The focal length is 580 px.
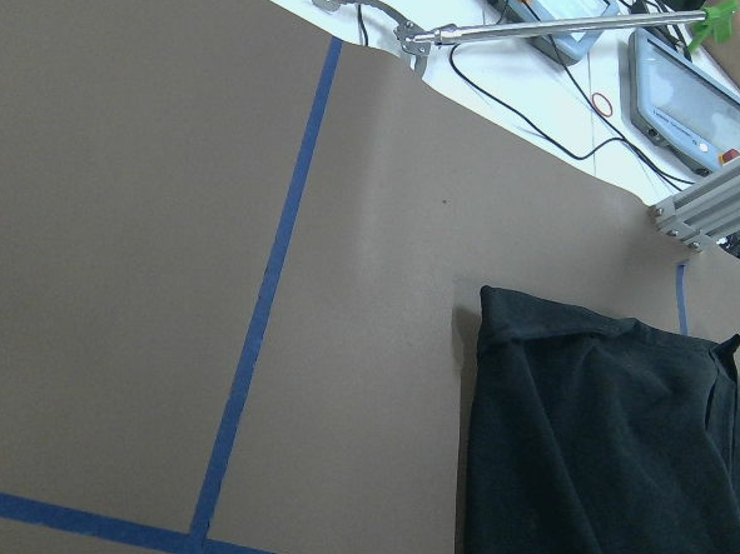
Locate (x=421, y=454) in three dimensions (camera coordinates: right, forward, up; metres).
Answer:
(0.033, 0.370, -0.114)

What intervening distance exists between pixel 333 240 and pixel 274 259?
48 mm

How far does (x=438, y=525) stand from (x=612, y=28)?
2.569 feet

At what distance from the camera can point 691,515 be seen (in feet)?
1.469

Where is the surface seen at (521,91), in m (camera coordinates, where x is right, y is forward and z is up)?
(0.200, 0.778, 0.245)

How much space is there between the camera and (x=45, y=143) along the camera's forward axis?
337mm

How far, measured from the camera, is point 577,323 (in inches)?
18.90

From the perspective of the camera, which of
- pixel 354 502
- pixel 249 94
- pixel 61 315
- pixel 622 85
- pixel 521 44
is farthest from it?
pixel 622 85

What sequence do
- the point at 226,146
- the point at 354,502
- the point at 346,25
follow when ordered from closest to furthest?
the point at 354,502 → the point at 226,146 → the point at 346,25

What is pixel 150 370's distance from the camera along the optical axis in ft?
1.027

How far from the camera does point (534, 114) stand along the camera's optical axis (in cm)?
77.1

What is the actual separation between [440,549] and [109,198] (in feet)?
0.946

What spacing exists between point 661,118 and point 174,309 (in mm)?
814

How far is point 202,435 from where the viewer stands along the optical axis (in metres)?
0.312

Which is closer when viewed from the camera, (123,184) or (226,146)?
(123,184)

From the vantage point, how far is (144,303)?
1.071 feet

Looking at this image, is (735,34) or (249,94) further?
(735,34)

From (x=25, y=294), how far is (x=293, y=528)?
188 mm

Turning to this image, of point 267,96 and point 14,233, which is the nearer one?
point 14,233

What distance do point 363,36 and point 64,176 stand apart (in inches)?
16.96

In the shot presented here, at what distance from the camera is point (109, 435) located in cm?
29.1

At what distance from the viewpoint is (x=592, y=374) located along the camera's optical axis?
46.2 centimetres

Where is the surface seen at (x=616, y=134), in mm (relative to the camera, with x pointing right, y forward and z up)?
(356, 849, 206)
